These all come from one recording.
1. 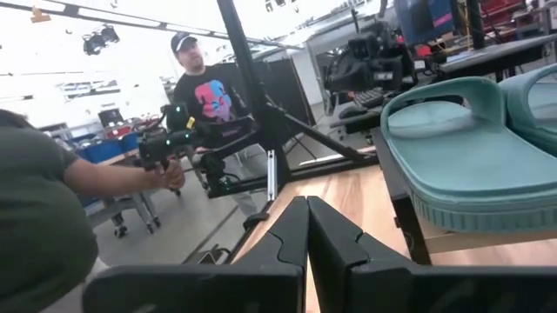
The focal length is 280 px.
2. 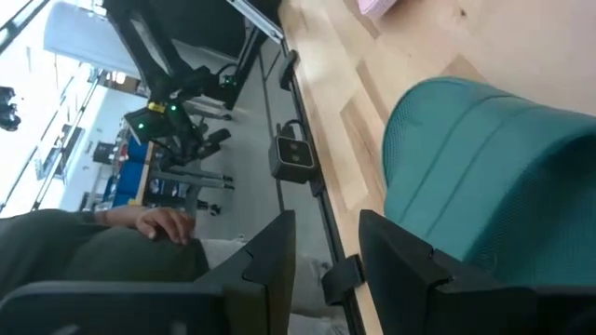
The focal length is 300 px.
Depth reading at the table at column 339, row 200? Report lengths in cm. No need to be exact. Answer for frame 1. 61 centimeters
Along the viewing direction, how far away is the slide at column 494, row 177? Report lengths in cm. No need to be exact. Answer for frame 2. 12 centimeters
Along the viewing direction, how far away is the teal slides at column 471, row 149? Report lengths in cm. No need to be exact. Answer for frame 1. 22 centimeters
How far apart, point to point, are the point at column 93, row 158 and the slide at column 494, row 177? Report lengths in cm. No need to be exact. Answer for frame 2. 493 centimeters
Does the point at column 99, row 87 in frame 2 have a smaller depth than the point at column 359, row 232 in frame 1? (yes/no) No
